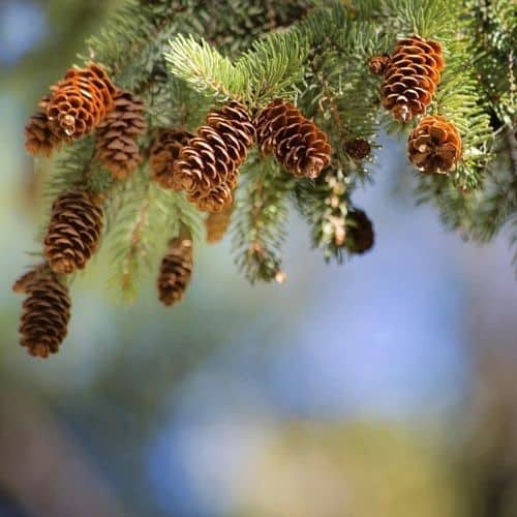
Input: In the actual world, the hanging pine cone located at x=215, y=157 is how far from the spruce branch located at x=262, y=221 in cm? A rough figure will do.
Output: 16
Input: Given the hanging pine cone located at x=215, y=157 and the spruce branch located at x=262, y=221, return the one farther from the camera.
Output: spruce branch
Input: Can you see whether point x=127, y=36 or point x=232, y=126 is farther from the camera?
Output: point x=127, y=36
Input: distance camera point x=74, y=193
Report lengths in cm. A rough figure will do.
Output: 59
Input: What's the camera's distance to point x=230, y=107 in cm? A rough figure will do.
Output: 52
